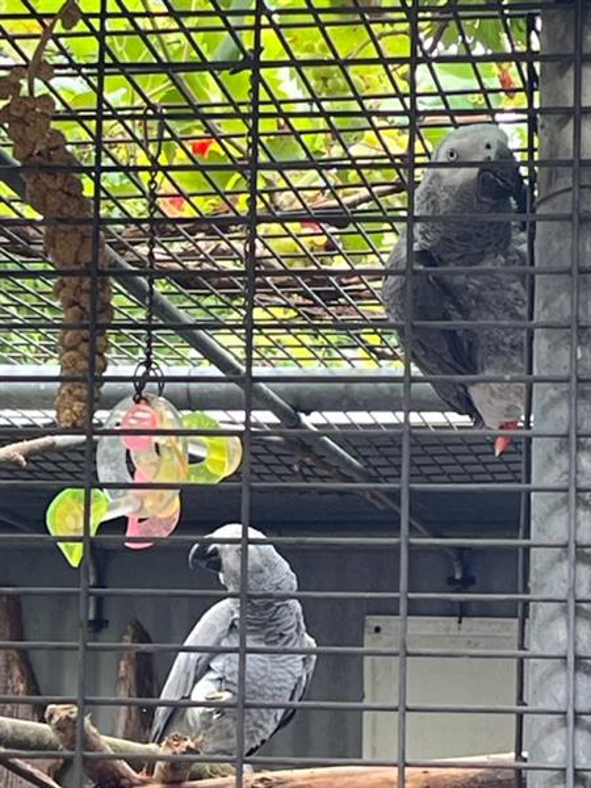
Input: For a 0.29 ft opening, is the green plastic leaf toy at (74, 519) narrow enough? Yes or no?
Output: Yes.
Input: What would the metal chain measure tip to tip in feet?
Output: 0.8 ft.
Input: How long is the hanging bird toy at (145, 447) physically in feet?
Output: 1.2 ft.
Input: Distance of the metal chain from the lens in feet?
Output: 5.6 ft.
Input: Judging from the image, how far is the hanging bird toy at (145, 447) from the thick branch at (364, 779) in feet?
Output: 1.1 ft.
